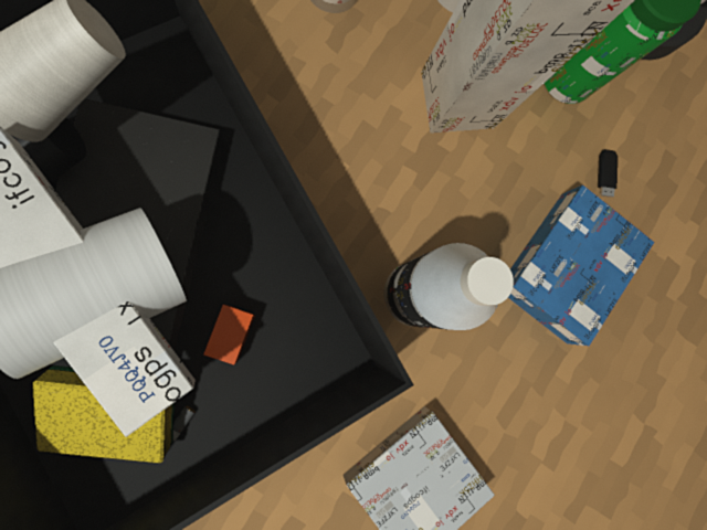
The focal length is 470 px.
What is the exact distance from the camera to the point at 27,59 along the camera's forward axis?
0.967ft

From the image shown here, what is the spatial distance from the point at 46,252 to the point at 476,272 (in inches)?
10.67

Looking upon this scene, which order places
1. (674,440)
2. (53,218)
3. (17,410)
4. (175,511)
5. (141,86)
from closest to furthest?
(53,218) → (175,511) → (17,410) → (141,86) → (674,440)

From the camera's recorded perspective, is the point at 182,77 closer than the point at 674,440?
Yes

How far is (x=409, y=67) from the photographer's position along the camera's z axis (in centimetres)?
49.2

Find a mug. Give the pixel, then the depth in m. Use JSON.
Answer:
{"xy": [82, 289], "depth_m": 0.293}

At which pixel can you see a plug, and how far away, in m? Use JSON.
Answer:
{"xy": [608, 172], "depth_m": 0.502}

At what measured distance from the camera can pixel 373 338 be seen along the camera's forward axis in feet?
1.21

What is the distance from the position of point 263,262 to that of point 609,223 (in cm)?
33.9

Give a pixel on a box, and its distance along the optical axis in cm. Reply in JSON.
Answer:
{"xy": [418, 479], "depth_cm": 42.0}

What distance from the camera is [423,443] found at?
42.4cm

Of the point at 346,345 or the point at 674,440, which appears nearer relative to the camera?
the point at 346,345

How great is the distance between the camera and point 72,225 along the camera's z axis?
304 mm

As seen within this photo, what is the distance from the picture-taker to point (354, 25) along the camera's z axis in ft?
1.60

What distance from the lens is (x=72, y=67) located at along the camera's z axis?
0.30 m

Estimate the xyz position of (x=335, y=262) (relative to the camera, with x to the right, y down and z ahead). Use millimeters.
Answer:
(-14, -2, 352)

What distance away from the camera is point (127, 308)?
1.010 feet

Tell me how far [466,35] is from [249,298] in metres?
0.29

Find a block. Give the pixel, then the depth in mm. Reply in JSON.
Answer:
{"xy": [229, 335], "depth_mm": 405}

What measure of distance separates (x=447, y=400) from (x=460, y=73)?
30.1 centimetres

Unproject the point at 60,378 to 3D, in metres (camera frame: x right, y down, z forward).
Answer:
(-0.229, 0.089, 0.368)
